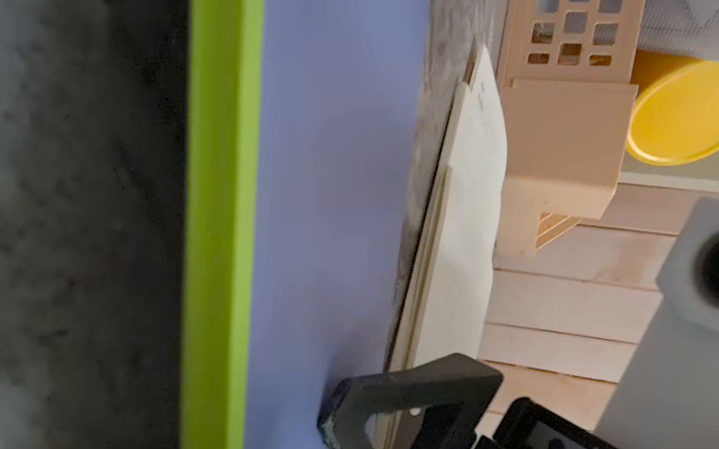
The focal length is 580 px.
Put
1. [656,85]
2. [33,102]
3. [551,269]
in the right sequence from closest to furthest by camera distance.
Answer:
1. [33,102]
2. [656,85]
3. [551,269]

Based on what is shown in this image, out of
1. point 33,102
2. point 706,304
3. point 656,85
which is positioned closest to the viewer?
point 33,102

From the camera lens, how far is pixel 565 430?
19.5 centimetres

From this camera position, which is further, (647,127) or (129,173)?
(647,127)

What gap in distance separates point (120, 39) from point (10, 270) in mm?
30

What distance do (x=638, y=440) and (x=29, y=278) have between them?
179 millimetres

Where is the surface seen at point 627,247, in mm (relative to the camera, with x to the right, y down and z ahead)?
(343, 34, 781)

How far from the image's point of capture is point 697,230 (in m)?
0.167

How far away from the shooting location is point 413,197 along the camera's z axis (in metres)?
0.243

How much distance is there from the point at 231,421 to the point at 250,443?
3.5 cm

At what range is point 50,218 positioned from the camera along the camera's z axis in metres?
0.063

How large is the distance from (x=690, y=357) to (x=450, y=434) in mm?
72

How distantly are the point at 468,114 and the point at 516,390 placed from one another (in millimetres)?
571

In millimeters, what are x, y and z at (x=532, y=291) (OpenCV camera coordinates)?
(233, 90, 800)

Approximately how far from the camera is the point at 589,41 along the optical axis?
449 mm

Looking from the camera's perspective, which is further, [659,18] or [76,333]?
[659,18]

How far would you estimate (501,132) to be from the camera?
369 millimetres

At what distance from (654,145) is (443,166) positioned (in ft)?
1.018

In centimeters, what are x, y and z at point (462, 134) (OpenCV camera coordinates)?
(4.8, -3.7, 29.5)

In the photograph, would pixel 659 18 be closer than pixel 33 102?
No

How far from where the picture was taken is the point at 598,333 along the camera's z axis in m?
0.771

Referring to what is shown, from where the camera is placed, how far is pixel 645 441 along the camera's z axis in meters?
0.175

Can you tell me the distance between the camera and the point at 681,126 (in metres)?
0.492
